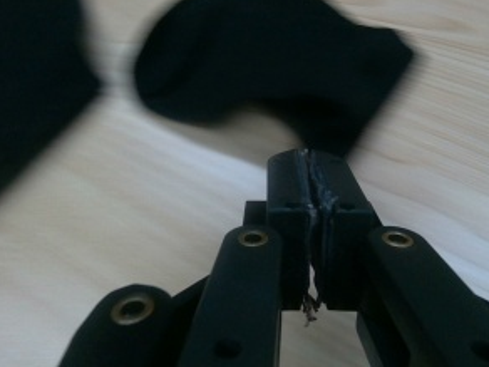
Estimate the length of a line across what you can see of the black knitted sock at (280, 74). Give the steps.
Physical size ≈ 11.2 cm
Edge pixels: (168, 13), (367, 122)
Size in pixels = √((367 - 168)² + (122 - 13)²) = 227 px
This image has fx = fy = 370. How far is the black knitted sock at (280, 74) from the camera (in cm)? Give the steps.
Distance from the camera = focal length · physical size / size in pixels = 370 · 11.2 / 227 = 18.3 cm
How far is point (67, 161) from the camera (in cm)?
16.3
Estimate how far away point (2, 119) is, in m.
0.17
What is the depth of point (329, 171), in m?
0.10
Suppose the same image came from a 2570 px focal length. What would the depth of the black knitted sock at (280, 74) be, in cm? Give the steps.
Distance from the camera = focal length · physical size / size in pixels = 2570 · 11.2 / 227 = 126.8 cm
